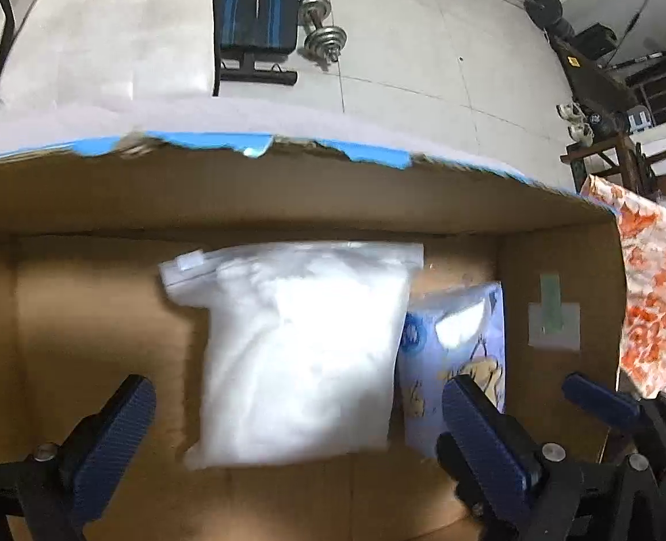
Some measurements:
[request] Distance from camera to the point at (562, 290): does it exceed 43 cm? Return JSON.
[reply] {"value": false}
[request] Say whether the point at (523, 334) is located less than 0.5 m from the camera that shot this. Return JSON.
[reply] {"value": true}
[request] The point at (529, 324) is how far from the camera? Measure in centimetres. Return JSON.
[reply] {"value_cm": 22.3}
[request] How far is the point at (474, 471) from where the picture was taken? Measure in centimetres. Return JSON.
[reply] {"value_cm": 8.4}
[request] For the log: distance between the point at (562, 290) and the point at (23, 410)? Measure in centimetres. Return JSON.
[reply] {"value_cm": 33.7}
